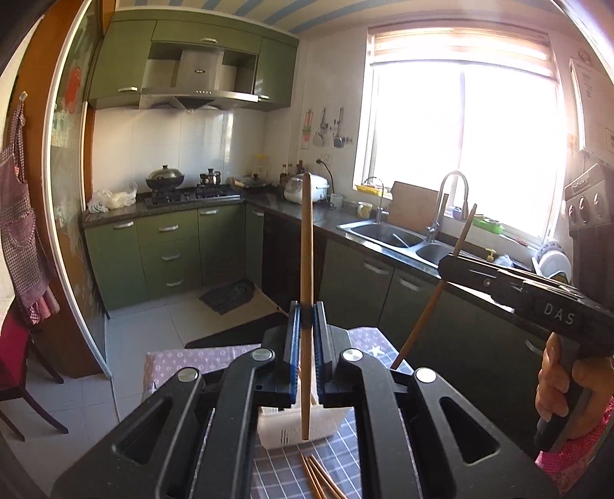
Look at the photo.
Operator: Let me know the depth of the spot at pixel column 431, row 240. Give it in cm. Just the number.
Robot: 117.2
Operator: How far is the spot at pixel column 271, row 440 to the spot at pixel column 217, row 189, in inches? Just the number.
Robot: 74.7
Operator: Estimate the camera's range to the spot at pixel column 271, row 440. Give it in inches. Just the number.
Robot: 10.6
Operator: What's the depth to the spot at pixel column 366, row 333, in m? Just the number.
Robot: 0.606
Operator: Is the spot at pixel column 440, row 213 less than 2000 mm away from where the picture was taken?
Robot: Yep.
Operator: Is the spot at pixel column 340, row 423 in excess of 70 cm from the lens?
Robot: Nope.
